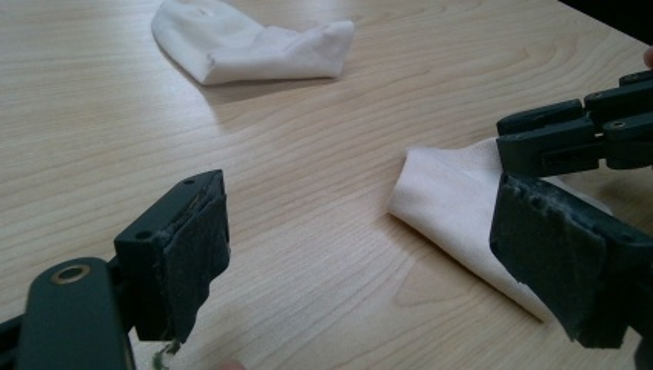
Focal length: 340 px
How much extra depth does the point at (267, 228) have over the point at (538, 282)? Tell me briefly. Looks like 6.6 cm.
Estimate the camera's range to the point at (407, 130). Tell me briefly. 20.8 cm, roughly.
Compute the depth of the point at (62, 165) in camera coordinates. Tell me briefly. Around 14.9 cm.
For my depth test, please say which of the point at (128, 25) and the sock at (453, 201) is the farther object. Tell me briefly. the point at (128, 25)
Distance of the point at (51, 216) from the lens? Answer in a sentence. I'd say 13.3 cm.
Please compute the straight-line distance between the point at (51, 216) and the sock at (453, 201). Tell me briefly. Roughly 17.1 cm.
